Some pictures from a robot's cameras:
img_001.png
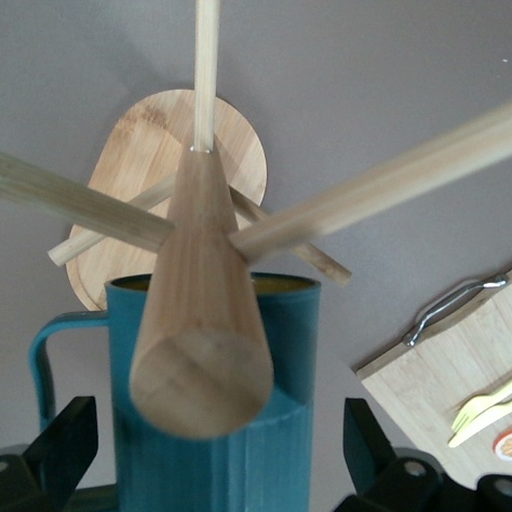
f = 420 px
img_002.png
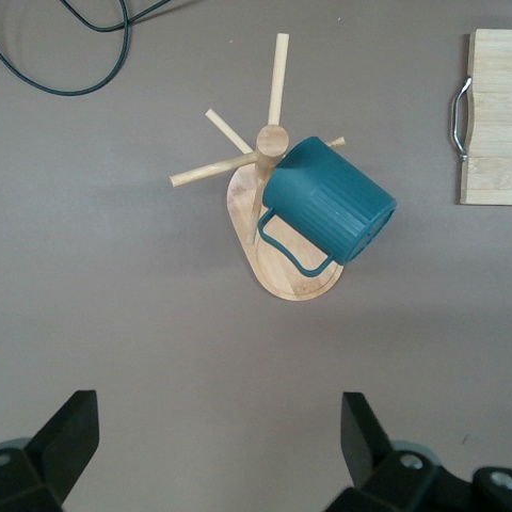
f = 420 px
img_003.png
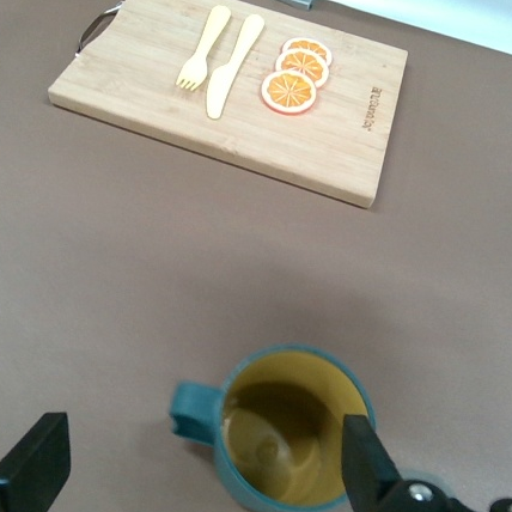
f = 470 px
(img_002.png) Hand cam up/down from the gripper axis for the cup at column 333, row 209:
Up.
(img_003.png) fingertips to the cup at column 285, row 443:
44 millimeters to the right, then 69 millimeters down, then 139 millimeters forward.
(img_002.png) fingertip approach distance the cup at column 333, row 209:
190 millimeters.
